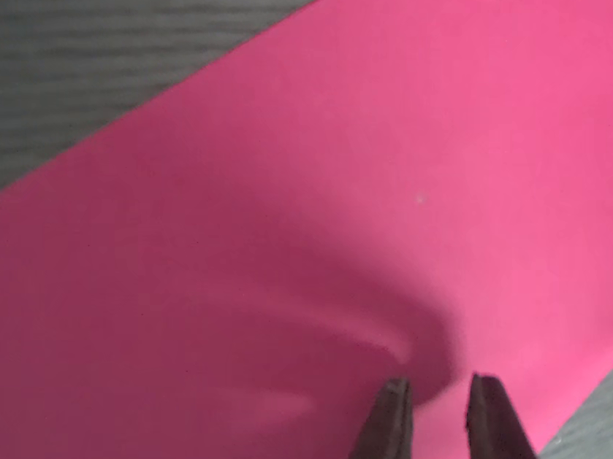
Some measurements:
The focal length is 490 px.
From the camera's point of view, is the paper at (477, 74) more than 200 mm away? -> no
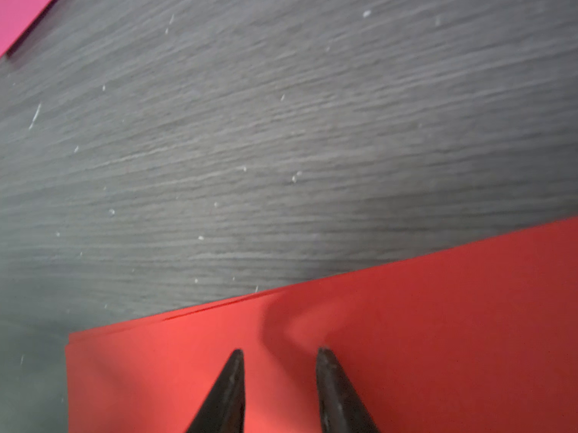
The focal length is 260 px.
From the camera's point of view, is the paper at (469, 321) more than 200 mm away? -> no
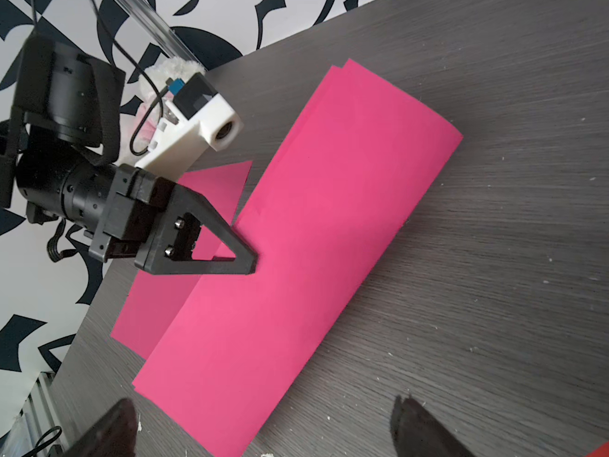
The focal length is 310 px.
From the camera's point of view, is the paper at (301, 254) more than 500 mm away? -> no
